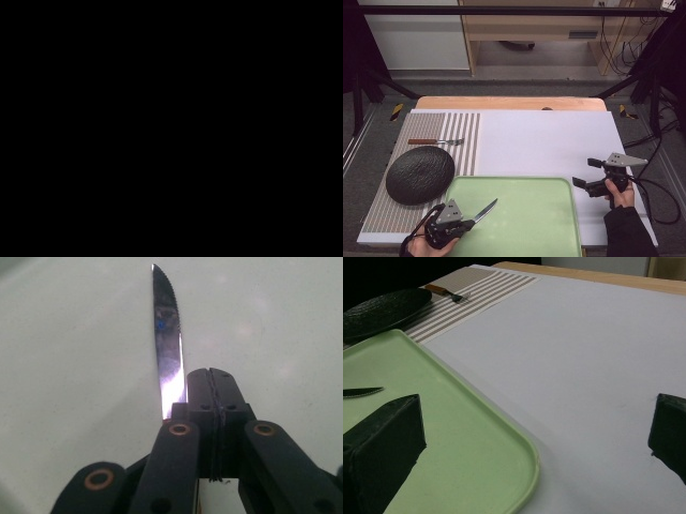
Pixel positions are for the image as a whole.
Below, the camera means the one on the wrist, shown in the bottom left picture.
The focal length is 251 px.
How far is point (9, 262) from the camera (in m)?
0.157
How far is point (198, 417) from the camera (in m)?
0.076
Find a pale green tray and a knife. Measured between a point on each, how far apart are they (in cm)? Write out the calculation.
Pale green tray: pixel (311, 324), depth ≈ 16.2 cm
Knife: pixel (168, 335), depth ≈ 14.9 cm
Difference across the image ≈ 9.3 cm
Depth difference = 16.2 − 14.9 = 1.3 cm
Total distance = √(difference across the image² + depth difference²) = √(9.3² + 1.3²) = 9.4 cm
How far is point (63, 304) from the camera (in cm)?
15.4
